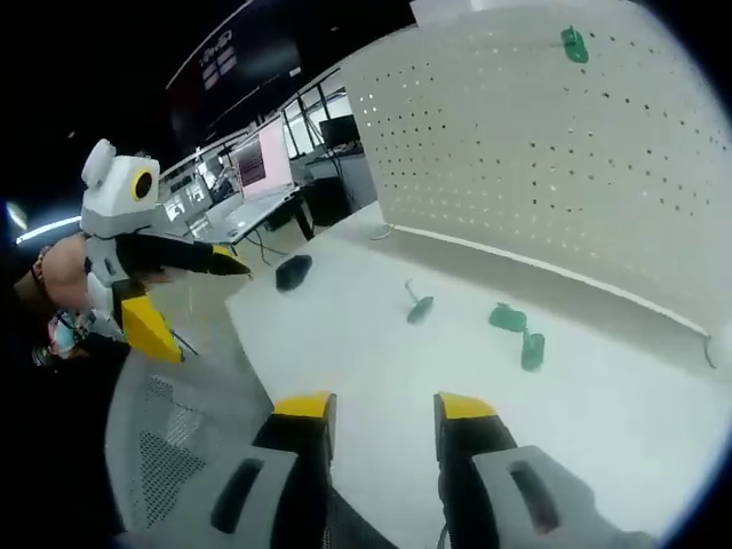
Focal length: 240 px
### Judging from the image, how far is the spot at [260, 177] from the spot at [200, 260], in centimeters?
63.3cm.

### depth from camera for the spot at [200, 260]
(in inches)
7.5in.

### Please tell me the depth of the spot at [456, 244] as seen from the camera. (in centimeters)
41.3cm.

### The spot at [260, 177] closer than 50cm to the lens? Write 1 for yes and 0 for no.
0

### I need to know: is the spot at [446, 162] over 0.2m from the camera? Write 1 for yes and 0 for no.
1

